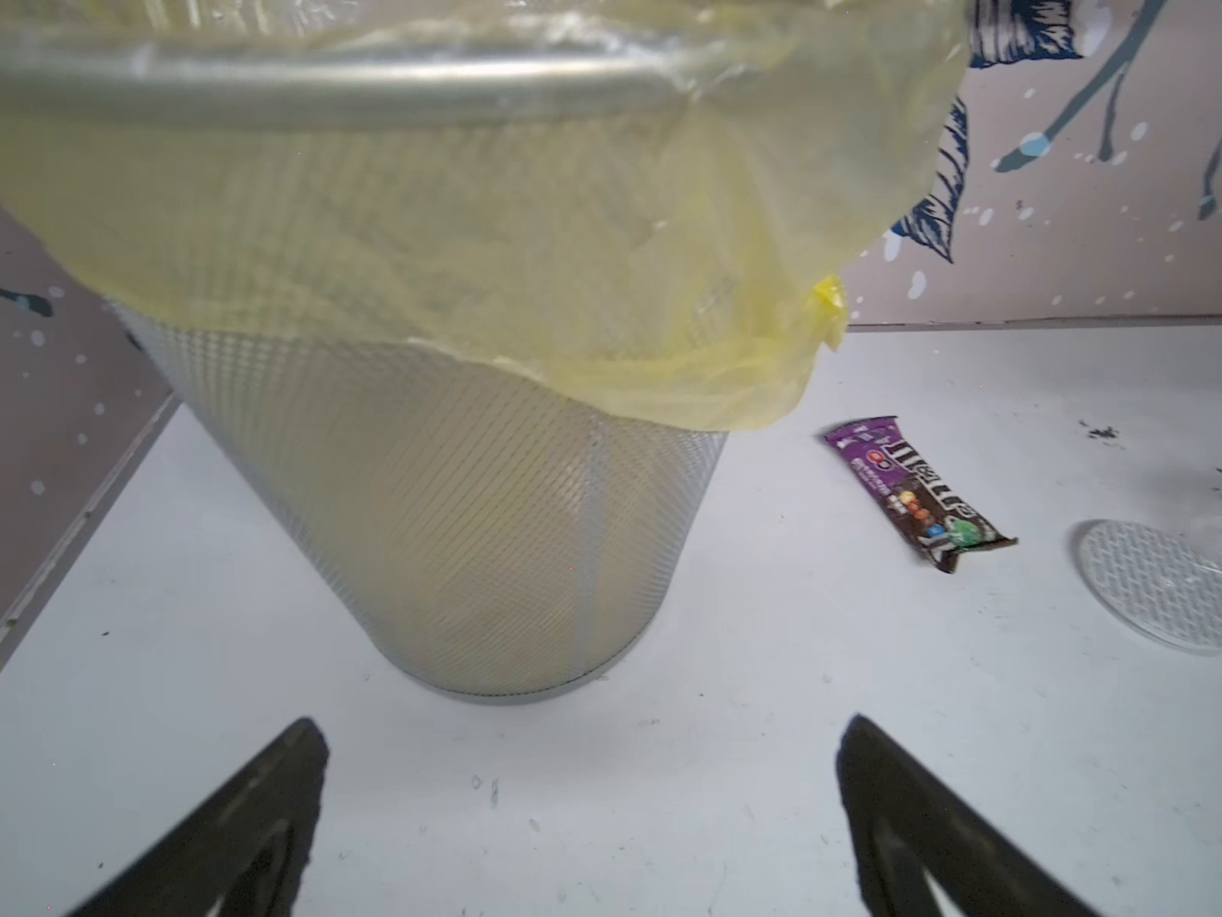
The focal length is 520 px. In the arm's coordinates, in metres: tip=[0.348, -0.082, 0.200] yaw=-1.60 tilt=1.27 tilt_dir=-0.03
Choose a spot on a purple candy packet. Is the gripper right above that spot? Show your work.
Purple candy packet: pixel (933, 517)
Spot straight below the gripper: (565, 899)
Offset right in the image ≈ 0.242 m
Offset up in the image ≈ 0.183 m
Image right, in the arm's axes = (cos(yaw), sin(yaw)) = (cos(-1.60), sin(-1.60)) = (-0.029, -1.000)
Image up, in the arm's axes = (-sin(yaw), cos(yaw)) = (1.000, -0.029)
Move = offset right × image right + offset up × image up = 0.242 × (-0.029, -1.000) + 0.183 × (1.000, -0.029) = (0.176, -0.247) m
Target = tip + move = (0.348, -0.082) + (0.176, -0.247) = (0.524, -0.329) m
Distance to move = √(0.176² + (-0.247)²) = 0.303 m
Lined up (within 0.02 m)? 0.303 ≥ 0.02, so no
